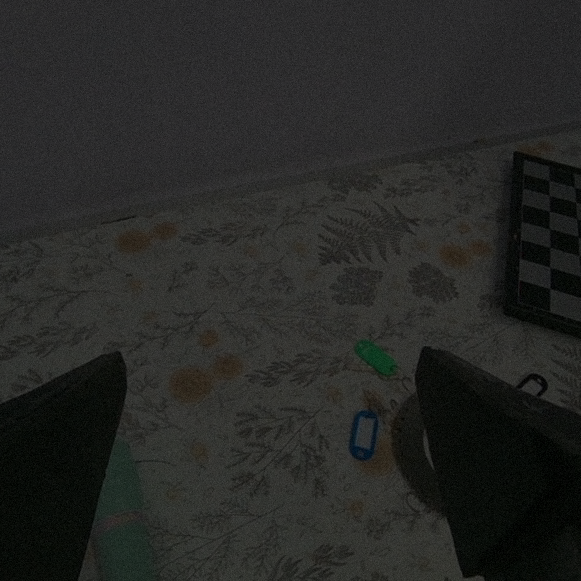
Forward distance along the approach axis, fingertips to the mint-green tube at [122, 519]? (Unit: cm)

3.6 cm.

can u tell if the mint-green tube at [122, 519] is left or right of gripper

Left.

